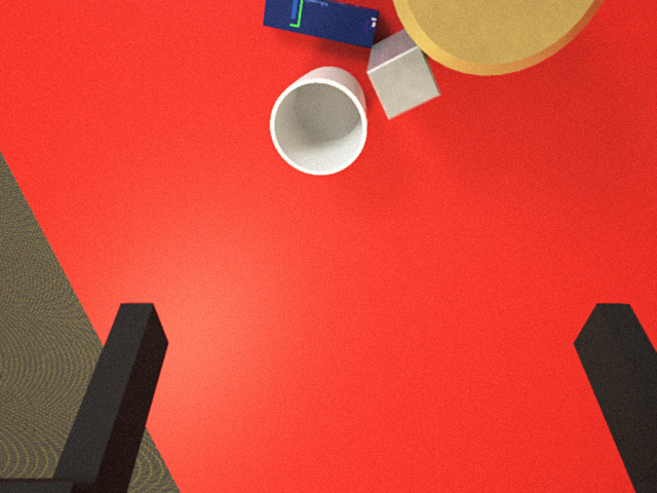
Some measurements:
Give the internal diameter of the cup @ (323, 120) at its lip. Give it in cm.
4.4
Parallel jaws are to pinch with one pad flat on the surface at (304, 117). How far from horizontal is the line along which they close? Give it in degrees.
89
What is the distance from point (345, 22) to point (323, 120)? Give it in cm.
5.5
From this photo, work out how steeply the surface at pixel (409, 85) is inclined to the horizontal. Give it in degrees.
0
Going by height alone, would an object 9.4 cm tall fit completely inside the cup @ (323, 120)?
no
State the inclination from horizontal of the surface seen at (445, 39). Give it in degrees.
0
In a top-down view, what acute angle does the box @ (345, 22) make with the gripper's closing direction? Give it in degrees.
10
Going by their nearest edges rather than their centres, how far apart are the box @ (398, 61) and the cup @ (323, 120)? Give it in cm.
1.2
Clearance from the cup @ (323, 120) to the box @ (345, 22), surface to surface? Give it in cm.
1.4
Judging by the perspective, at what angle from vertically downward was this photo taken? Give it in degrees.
30
